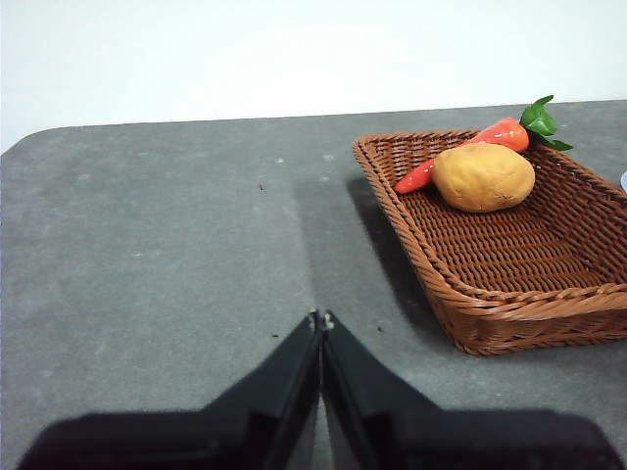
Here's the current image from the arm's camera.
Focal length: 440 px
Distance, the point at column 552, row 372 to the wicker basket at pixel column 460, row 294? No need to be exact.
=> 88 millimetres
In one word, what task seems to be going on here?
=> Sorting
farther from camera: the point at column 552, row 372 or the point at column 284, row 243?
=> the point at column 284, row 243
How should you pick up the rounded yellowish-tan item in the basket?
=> I should open my gripper wide, grasp it around its sides and squeeze gently so it doesn't slip or get damaged.
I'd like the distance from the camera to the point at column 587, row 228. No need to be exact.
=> 367 millimetres
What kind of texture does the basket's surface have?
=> The basket has a woven wicker texture.
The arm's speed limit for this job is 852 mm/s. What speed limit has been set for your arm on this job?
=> My arm's speed limit for this job is 852 mm/s.
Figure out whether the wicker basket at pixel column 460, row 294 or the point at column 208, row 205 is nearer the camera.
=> the wicker basket at pixel column 460, row 294
